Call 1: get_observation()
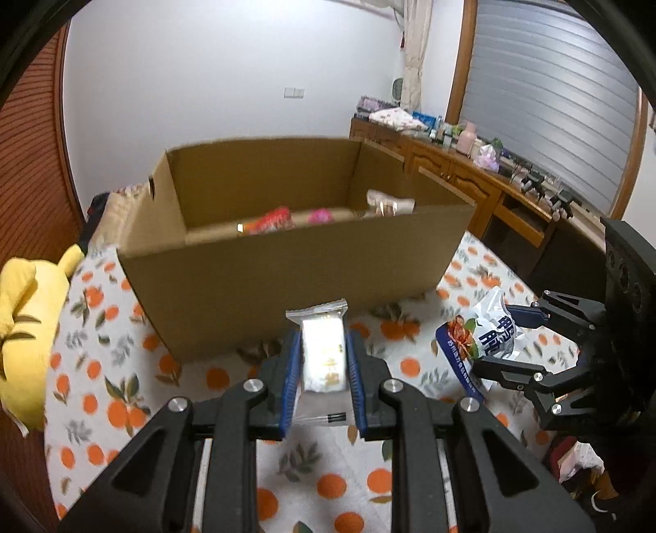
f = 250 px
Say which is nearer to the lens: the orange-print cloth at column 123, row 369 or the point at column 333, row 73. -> The orange-print cloth at column 123, row 369
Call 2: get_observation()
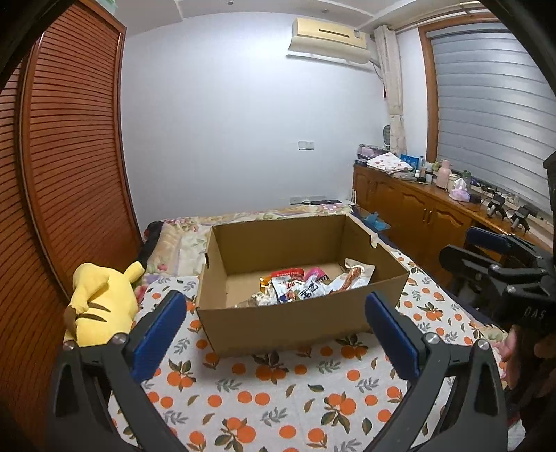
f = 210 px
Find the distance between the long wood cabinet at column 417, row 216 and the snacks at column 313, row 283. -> Roughly 149.9 cm
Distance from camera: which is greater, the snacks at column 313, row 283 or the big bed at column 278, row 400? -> The snacks
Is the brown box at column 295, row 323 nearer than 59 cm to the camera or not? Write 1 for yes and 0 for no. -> 1
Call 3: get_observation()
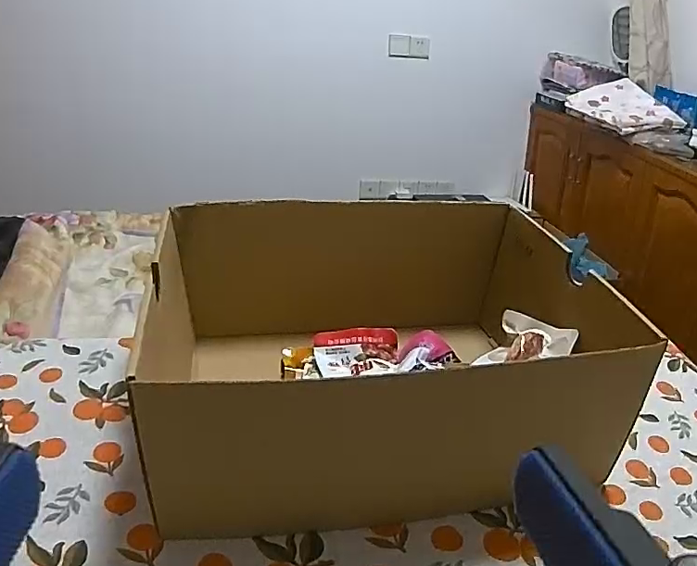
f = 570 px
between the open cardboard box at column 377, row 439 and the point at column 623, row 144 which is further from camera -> The point at column 623, row 144
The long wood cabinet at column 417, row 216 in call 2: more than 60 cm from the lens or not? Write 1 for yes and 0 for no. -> 1
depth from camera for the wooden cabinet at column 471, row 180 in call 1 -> Roughly 121.8 cm
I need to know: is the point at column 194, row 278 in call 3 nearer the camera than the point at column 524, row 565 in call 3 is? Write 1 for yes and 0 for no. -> 0
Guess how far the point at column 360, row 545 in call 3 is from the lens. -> Roughly 31.7 cm
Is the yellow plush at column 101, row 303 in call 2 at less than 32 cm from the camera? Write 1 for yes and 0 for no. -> 0
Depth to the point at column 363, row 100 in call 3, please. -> Roughly 219.1 cm
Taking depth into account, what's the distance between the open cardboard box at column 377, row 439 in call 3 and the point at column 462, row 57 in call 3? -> Roughly 220.1 cm
